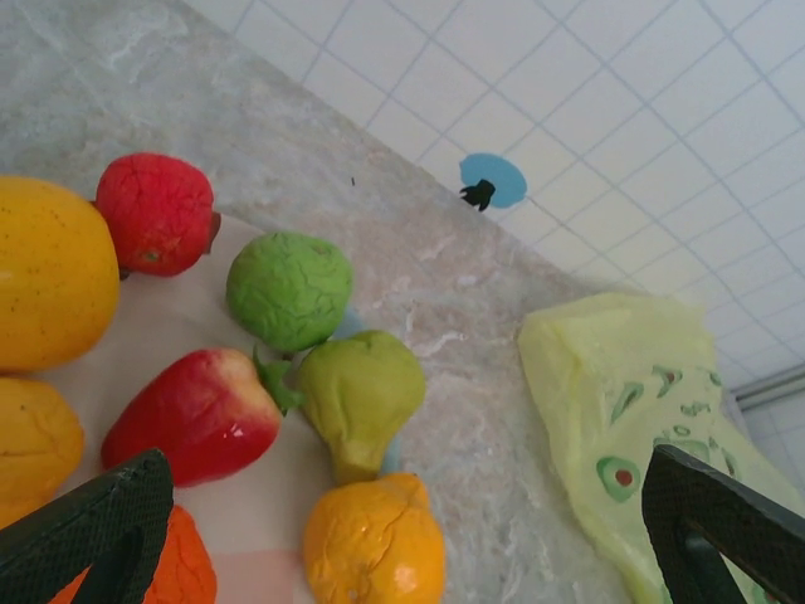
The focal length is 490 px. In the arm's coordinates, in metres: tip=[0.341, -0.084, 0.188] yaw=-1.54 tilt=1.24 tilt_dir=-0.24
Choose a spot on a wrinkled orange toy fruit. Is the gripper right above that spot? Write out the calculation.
Wrinkled orange toy fruit: pixel (372, 550)
Spot straight below the gripper: (188, 572)
Offset right in the image ≈ 0.070 m
Offset up in the image ≈ 0.014 m
Image right, in the arm's axes = (cos(yaw), sin(yaw)) = (cos(-1.54), sin(-1.54)) = (0.031, -1.000)
Image up, in the arm's axes = (-sin(yaw), cos(yaw)) = (1.000, 0.031)
Move = offset right · image right + offset up · image up = 0.070 · (0.031, -1.000) + 0.014 · (1.000, 0.031) = (0.016, -0.070) m
Target = tip + move = (0.341, -0.084) + (0.016, -0.070) = (0.357, -0.154) m
Distance to move = √(0.016² + (-0.070)²) = 0.072 m
Lined up (within 0.02 m)? 0.072 ≥ 0.02, so no
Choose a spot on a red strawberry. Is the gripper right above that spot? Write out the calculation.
Red strawberry: pixel (208, 412)
Spot straight below the gripper: (188, 572)
Offset right in the image ≈ -0.007 m, ignoring height (the point only appears right of the landing spot because of the viewpoint)
Offset up in the image ≈ 0.062 m
Image right, in the arm's axes = (cos(yaw), sin(yaw)) = (cos(-1.54), sin(-1.54)) = (0.031, -1.000)
Image up, in the arm's axes = (-sin(yaw), cos(yaw)) = (1.000, 0.031)
Move = offset right · image right + offset up · image up = -0.007 · (0.031, -1.000) + 0.062 · (1.000, 0.031) = (0.062, 0.009) m
Target = tip + move = (0.341, -0.084) + (0.062, 0.009) = (0.403, -0.075) m
Distance to move = √(0.062² + 0.009²) = 0.063 m
Lined up (within 0.02 m)? 0.063 ≥ 0.02, so no
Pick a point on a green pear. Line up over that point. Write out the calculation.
Green pear: pixel (361, 383)
Spot straight below the gripper: (188, 572)
Offset right in the image ≈ 0.063 m
Offset up in the image ≈ 0.094 m
Image right, in the arm's axes = (cos(yaw), sin(yaw)) = (cos(-1.54), sin(-1.54)) = (0.031, -1.000)
Image up, in the arm's axes = (-sin(yaw), cos(yaw)) = (1.000, 0.031)
Move = offset right · image right + offset up · image up = 0.063 · (0.031, -1.000) + 0.094 · (1.000, 0.031) = (0.096, -0.060) m
Target = tip + move = (0.341, -0.084) + (0.096, -0.060) = (0.437, -0.144) m
Distance to move = √(0.096² + (-0.060)²) = 0.113 m
Already lined up (within 0.02 m)? 0.113 ≥ 0.02, so no
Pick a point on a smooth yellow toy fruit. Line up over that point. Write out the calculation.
Smooth yellow toy fruit: pixel (59, 277)
Spot straight below the gripper: (188, 572)
Offset right in the image ≈ -0.076 m
Offset up in the image ≈ 0.084 m
Image right, in the arm's axes = (cos(yaw), sin(yaw)) = (cos(-1.54), sin(-1.54)) = (0.031, -1.000)
Image up, in the arm's axes = (-sin(yaw), cos(yaw)) = (1.000, 0.031)
Move = offset right · image right + offset up · image up = -0.076 · (0.031, -1.000) + 0.084 · (1.000, 0.031) = (0.082, 0.079) m
Target = tip + move = (0.341, -0.084) + (0.082, 0.079) = (0.423, -0.005) m
Distance to move = √(0.082² + 0.079²) = 0.114 m
Already lined up (within 0.02 m)? 0.114 ≥ 0.02, so no
